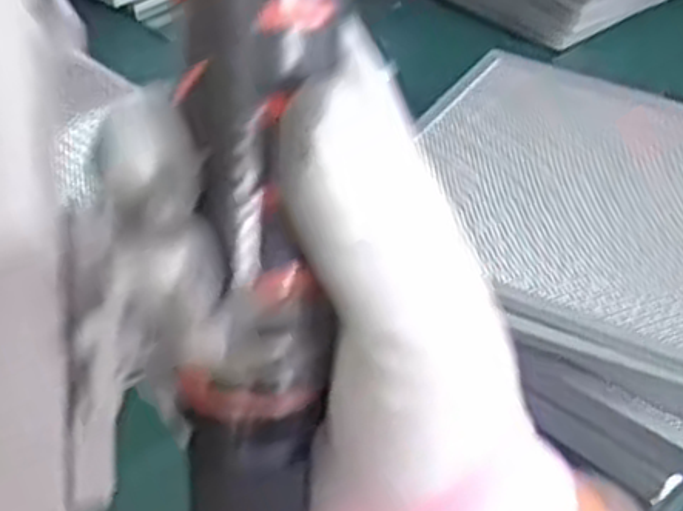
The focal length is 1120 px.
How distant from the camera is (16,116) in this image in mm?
175

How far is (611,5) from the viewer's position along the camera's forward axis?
3.799 ft

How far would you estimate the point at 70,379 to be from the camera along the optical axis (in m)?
0.216

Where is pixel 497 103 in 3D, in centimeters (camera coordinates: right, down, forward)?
(11.8, -11.6, 84.4)

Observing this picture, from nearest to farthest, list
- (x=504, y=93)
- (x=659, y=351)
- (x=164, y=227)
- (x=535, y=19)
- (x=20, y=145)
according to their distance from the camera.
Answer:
(x=20, y=145), (x=164, y=227), (x=659, y=351), (x=504, y=93), (x=535, y=19)

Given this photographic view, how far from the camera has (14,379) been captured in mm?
211

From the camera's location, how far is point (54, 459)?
21.9 cm

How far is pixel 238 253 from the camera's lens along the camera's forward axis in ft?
0.757

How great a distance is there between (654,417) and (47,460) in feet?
1.622

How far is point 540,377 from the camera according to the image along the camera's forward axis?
0.689 metres

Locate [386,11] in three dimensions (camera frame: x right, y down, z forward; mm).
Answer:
(50, -272, 1243)

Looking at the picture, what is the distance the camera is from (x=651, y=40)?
1.337 metres

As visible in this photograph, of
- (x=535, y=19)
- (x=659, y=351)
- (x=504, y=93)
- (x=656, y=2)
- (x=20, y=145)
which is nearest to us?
(x=20, y=145)

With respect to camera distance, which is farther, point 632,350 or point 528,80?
point 528,80

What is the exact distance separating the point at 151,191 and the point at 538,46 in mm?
977

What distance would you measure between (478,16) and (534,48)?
71 millimetres

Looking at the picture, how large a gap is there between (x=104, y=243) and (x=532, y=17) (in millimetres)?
964

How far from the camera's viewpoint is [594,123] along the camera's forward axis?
82.9 cm

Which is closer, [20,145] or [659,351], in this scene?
[20,145]

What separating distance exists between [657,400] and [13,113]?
0.540m

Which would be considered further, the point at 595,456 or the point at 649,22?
the point at 649,22

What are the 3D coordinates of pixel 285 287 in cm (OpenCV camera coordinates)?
(-1.2, 0.7, 23.5)
